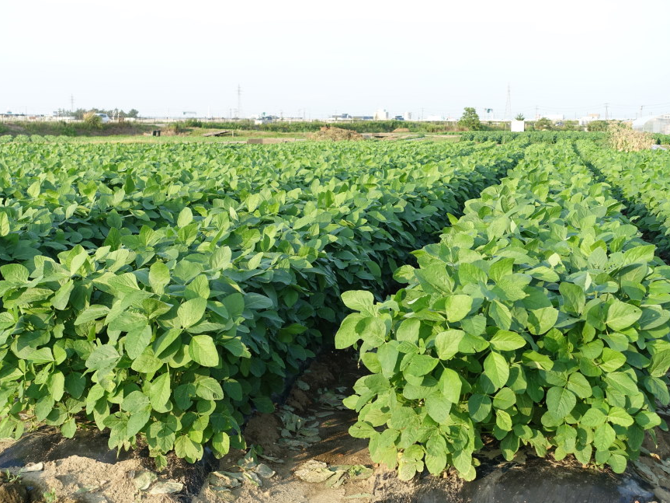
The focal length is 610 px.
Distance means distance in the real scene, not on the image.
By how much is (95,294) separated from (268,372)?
3.29 ft

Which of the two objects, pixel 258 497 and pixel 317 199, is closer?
pixel 258 497

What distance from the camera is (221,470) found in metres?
2.90

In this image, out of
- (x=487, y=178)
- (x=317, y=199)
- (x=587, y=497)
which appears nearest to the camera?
(x=587, y=497)

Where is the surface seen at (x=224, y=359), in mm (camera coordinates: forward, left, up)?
(2739, 498, -487)

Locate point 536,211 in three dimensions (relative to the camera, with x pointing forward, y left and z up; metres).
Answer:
(4.70, -1.56, 0.31)

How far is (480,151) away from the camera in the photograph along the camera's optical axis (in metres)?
16.5

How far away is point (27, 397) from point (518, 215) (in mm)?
3333

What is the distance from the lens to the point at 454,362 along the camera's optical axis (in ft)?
8.18

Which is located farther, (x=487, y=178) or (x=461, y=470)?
(x=487, y=178)

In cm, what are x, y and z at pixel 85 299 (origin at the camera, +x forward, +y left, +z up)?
(273, 112, -22)

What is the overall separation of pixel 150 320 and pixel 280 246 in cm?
129

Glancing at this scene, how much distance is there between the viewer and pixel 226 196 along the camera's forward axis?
5169 millimetres

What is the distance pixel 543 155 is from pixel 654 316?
41.3 ft

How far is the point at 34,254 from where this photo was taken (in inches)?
148

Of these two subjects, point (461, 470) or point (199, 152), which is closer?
point (461, 470)

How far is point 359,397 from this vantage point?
2.83m

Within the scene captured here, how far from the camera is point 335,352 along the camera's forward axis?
4848 mm

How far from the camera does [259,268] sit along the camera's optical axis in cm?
315

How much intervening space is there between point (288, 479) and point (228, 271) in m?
1.06

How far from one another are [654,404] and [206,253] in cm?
233

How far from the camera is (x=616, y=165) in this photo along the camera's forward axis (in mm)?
12278

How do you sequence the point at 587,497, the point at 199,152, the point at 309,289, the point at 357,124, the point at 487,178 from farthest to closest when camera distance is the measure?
the point at 357,124
the point at 199,152
the point at 487,178
the point at 309,289
the point at 587,497
